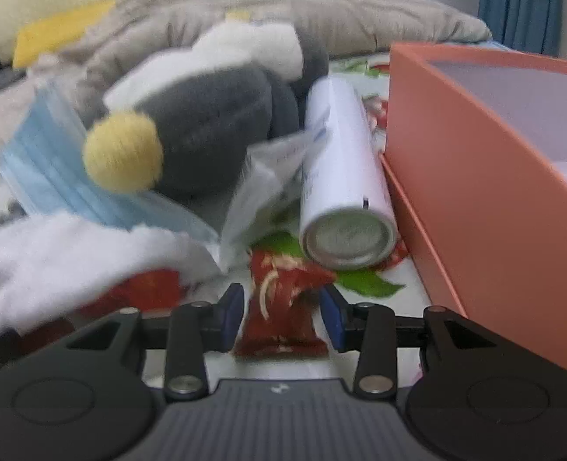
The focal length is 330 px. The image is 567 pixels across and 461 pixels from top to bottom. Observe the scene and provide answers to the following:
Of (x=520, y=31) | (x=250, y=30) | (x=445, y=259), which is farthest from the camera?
(x=520, y=31)

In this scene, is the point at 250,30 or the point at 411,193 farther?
the point at 250,30

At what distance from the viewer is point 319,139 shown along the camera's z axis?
22.9cm

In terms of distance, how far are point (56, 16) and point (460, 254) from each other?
5.924 feet

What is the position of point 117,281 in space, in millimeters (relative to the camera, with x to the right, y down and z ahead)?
(-90, 28, 158)

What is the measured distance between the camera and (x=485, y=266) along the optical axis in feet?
0.395

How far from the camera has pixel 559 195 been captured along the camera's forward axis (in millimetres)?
72

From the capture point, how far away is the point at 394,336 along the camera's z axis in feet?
0.273

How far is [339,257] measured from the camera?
0.674 feet

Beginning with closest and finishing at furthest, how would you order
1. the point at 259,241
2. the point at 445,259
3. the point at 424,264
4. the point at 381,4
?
the point at 445,259, the point at 424,264, the point at 259,241, the point at 381,4

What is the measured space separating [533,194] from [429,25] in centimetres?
65.2

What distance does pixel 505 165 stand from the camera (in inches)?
3.84

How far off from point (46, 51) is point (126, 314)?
1543mm

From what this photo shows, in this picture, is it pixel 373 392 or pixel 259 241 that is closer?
pixel 373 392

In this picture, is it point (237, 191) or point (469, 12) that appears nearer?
point (237, 191)

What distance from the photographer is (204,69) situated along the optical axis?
20.9 centimetres

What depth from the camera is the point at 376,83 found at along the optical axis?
0.409 meters

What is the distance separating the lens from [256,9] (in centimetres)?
44.7

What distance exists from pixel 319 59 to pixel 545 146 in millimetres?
261

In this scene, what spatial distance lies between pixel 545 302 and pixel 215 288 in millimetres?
181

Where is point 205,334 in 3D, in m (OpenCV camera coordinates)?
(-0.024, 0.032, 0.095)

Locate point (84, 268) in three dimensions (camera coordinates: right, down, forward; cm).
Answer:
(-11.0, 2.2, 15.5)

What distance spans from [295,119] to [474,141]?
187mm
